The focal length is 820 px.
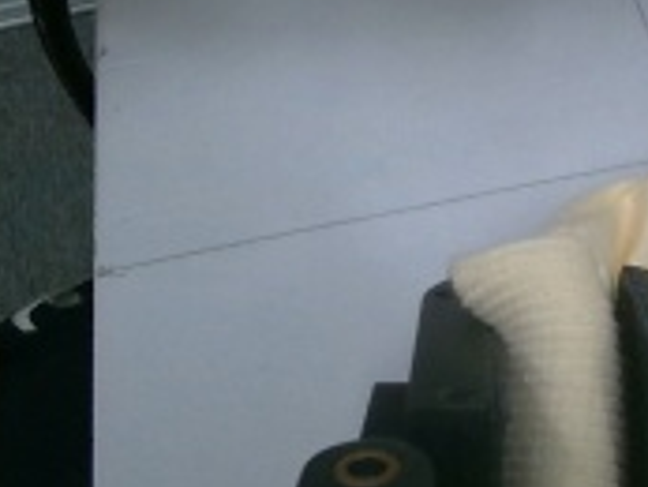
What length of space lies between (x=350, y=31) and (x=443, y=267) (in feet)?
0.183

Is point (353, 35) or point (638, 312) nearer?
point (638, 312)

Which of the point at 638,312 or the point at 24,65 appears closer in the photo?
the point at 638,312

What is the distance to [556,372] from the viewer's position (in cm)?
8.3

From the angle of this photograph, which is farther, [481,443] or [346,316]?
[346,316]

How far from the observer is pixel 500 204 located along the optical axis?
0.141 metres

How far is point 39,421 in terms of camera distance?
0.220 metres

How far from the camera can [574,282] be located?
0.288ft

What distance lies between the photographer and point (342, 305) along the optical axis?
0.138 m

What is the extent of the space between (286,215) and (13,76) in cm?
104.5

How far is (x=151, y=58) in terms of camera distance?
17.2 centimetres

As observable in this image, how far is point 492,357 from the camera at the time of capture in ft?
0.273

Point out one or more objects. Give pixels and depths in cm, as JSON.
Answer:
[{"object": "ribbed cuff", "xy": [541, 406], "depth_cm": 8.2}]

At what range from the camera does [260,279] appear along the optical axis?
5.66 inches

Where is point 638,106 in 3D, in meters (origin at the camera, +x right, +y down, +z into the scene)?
(0.058, -0.026, 0.145)

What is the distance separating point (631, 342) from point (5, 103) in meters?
1.099

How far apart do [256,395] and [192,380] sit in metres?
0.011

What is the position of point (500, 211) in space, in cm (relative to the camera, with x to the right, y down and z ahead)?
(3.1, -0.6, 14.0)
